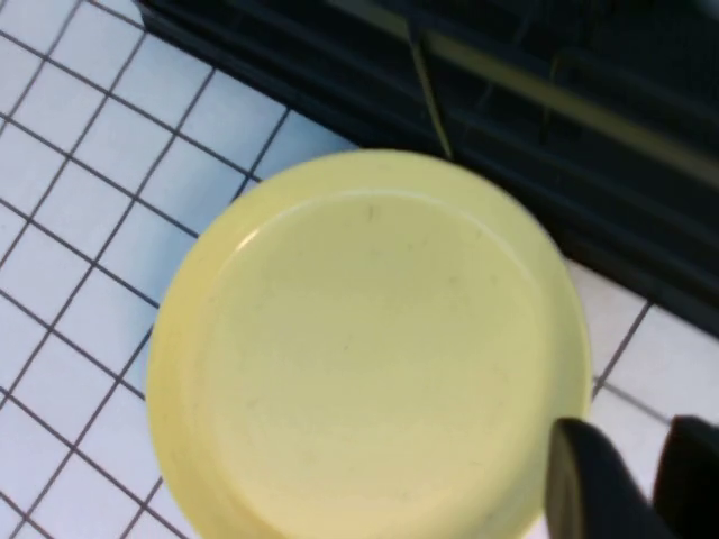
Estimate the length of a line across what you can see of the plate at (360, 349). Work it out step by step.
Real size ≈ 20.8 cm
Opposite edges: (152, 344), (589, 344)
Size in pixels = 589 - 152 = 437 px
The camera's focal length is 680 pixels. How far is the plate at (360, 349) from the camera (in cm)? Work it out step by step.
Depth = focal length × real size / size in pixels = 680 × 20.8 / 437 = 32.4 cm
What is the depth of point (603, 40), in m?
0.315
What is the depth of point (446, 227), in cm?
32.7
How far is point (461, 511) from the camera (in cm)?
30.0
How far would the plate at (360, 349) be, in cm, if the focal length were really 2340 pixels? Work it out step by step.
Depth = focal length × real size / size in pixels = 2340 × 20.8 / 437 = 111.4 cm
